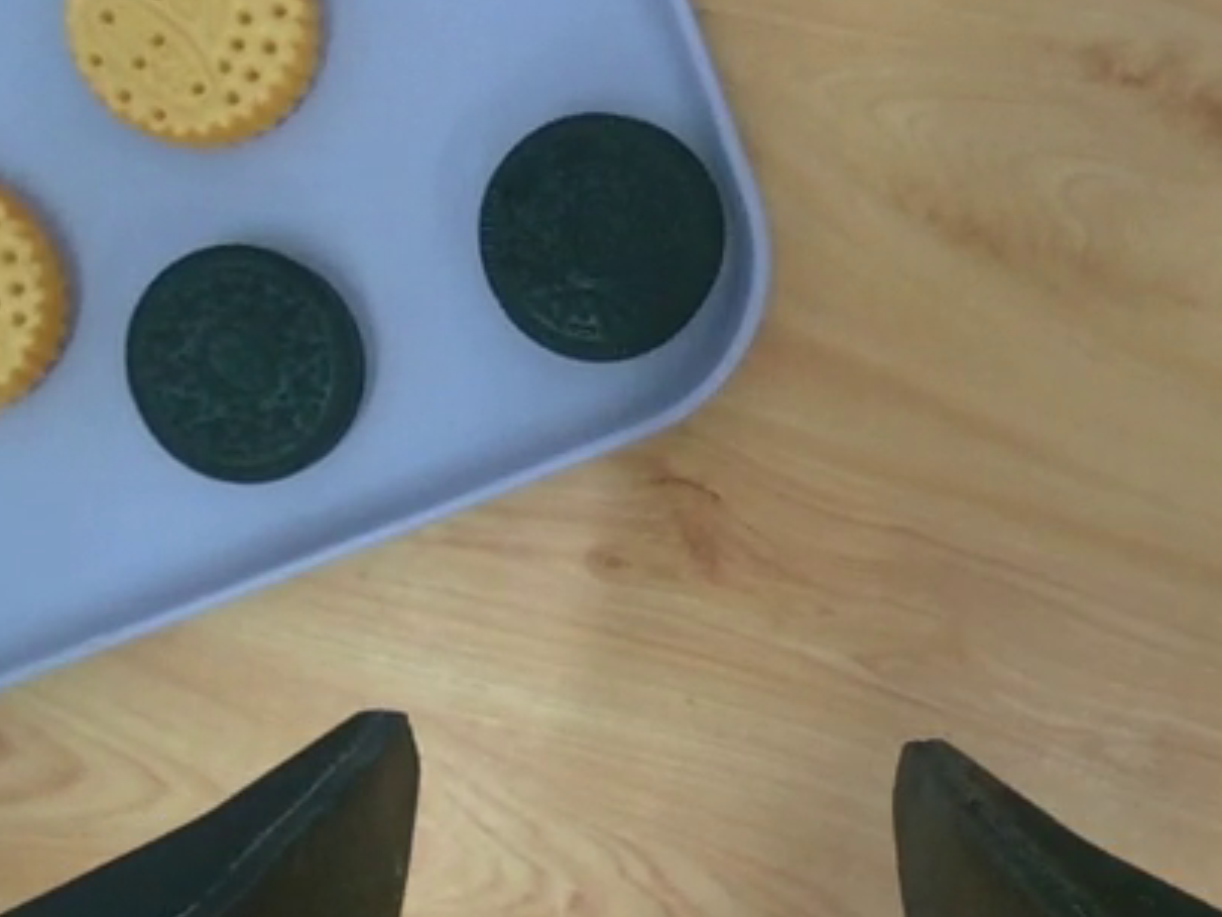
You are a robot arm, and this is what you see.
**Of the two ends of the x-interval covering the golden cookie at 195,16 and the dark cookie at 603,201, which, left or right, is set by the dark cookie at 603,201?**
right

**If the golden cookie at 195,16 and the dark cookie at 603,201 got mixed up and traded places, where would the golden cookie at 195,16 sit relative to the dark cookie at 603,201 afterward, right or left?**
right

